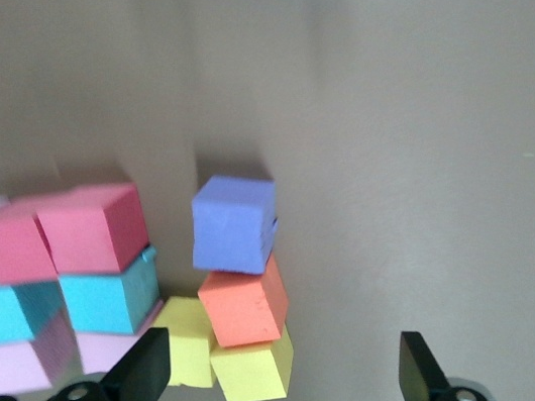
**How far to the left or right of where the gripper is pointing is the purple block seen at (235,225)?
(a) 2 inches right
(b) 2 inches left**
(b)

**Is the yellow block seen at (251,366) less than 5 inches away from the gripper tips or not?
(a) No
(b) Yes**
(a)

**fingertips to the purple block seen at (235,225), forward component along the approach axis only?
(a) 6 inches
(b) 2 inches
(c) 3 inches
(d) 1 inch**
(a)

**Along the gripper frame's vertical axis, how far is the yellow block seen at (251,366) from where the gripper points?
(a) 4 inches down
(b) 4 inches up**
(a)

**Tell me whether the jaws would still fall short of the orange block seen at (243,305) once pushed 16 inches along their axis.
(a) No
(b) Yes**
(a)

